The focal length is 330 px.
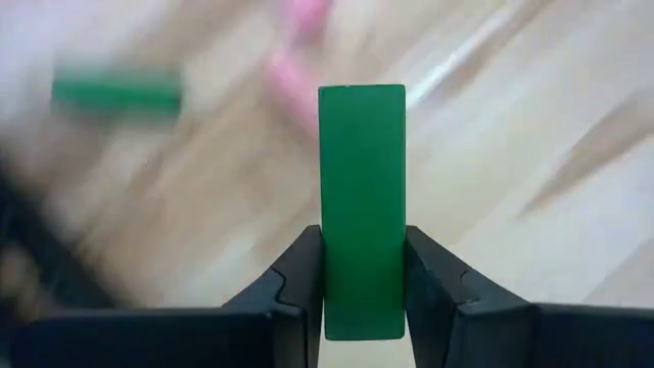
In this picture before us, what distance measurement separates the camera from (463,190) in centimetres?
22.5

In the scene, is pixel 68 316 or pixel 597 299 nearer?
pixel 68 316

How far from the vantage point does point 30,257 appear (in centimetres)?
20.6

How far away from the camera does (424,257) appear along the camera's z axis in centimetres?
8.1

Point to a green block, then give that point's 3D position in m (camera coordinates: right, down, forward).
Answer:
(362, 184), at (0.009, -0.001, 0.087)

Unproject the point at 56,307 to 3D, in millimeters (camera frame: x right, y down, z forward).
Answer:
(-169, 75, 203)

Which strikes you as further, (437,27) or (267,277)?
(437,27)

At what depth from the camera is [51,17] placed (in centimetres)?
21.4

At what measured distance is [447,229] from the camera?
22.5 centimetres

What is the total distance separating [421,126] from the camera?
0.731 ft

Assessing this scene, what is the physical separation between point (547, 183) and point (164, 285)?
0.270 metres

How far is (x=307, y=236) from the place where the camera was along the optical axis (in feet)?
0.318

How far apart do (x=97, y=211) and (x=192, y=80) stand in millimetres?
107

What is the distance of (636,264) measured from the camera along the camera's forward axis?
0.230 meters

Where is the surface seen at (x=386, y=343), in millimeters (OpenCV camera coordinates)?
(40, 108, 226)

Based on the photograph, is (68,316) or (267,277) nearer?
(68,316)

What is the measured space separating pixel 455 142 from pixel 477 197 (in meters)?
0.041

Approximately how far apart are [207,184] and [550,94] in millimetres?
240
